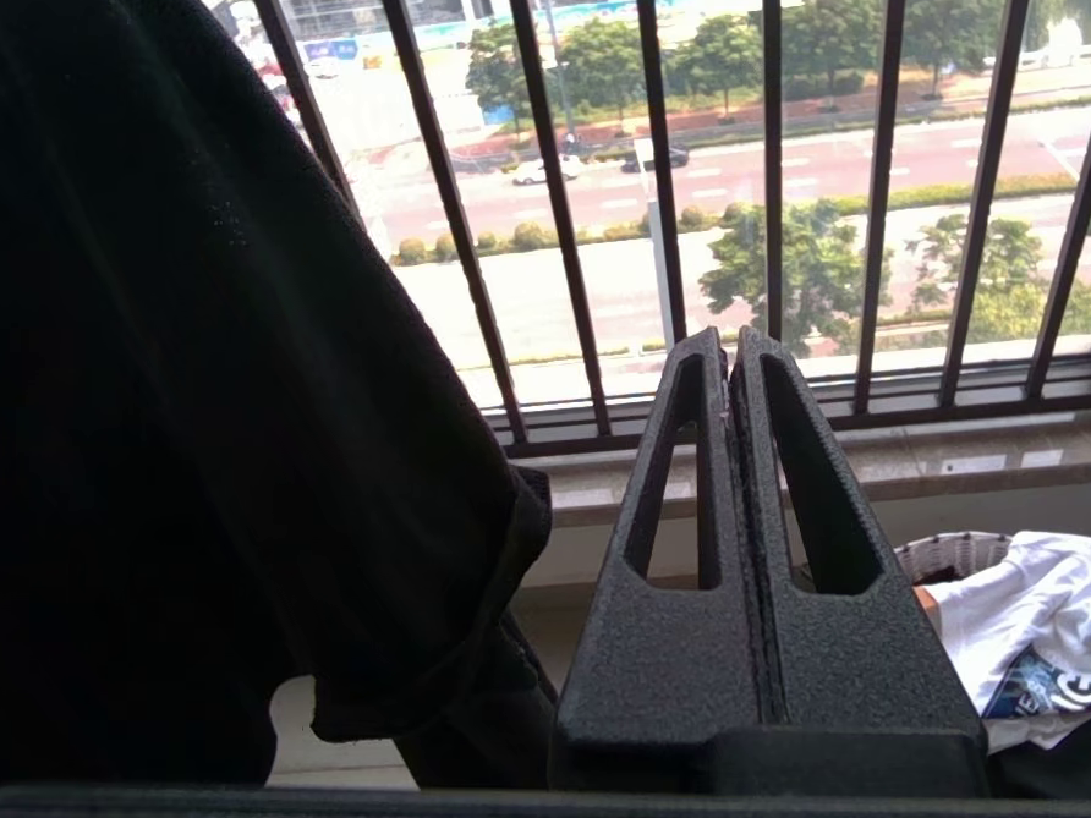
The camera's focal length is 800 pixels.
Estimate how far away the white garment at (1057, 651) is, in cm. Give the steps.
Physical size ≈ 21.4 cm
Opposite edges: (1010, 542), (1087, 719)
Apparent size = sqrt((1087 - 1010)^2 + (719 - 542)^2) = 193 px
Distance from the camera = focal length * physical size / apparent size = 800 * 21.4 / 193 = 88.7 cm
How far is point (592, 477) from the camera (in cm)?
121.8
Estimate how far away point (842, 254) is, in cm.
107.3
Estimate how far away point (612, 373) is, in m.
1.21
